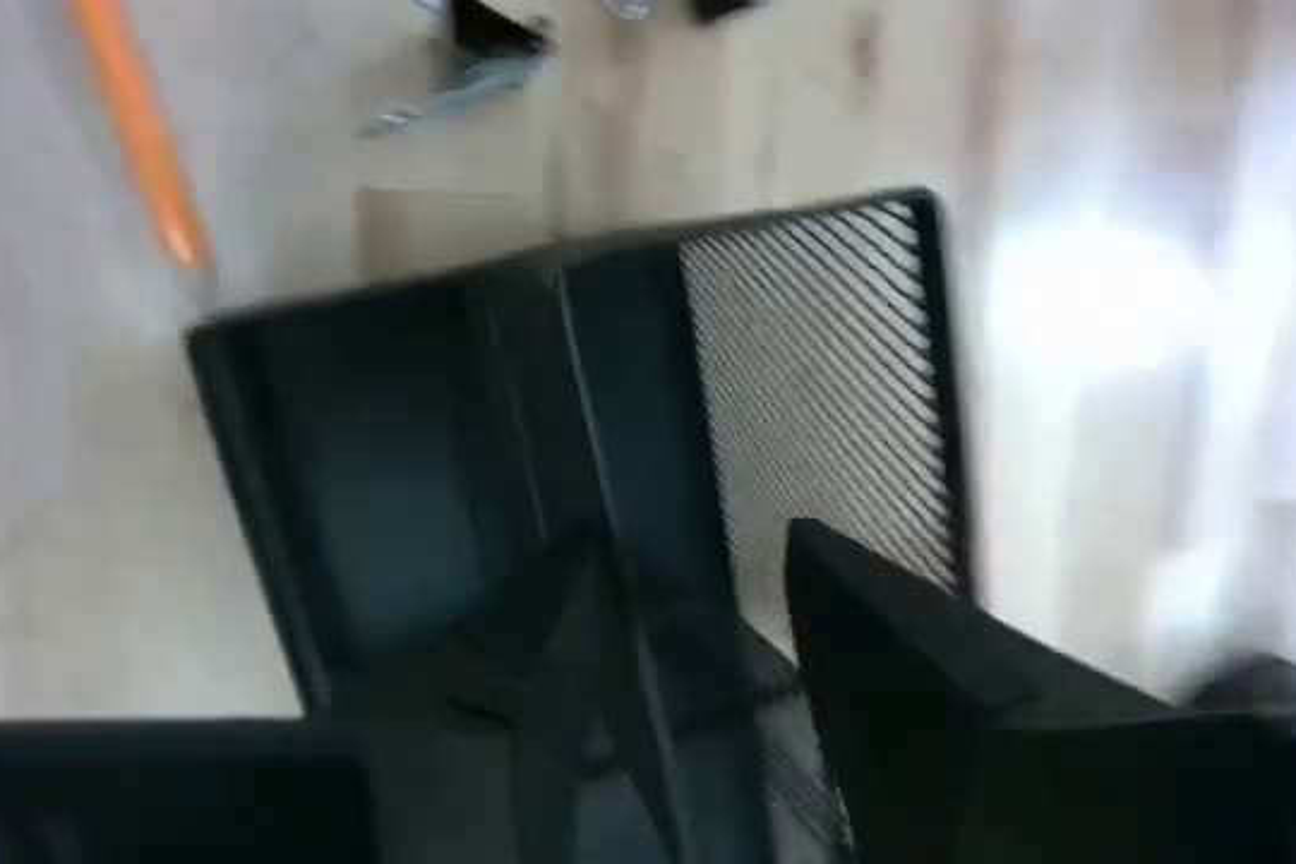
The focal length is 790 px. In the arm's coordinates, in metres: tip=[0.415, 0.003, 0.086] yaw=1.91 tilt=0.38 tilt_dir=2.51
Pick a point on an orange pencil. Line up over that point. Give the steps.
Orange pencil: at (118, 63)
Where the gripper would land: (560, 450)
Gap right in the image: about -0.089 m
Gap up in the image: about 0.082 m
Image right, in the arm's axes = (cos(yaw), sin(yaw)) = (cos(1.91), sin(1.91)) = (-0.333, 0.943)
Image up, in the arm's axes = (-sin(yaw), cos(yaw)) = (-0.943, -0.333)
Move = gap right * image right + gap up * image up = -0.089 * (-0.333, 0.943) + 0.082 * (-0.943, -0.333) = (-0.048, -0.111) m
Goal = tip + move = (0.415, 0.003) + (-0.048, -0.111) = (0.367, -0.108) m
Distance to move = sqrt((-0.048)^2 + (-0.111)^2) = 0.121 m
Lined up before moving (within 0.02 m)? 0.121 >= 0.02, so no
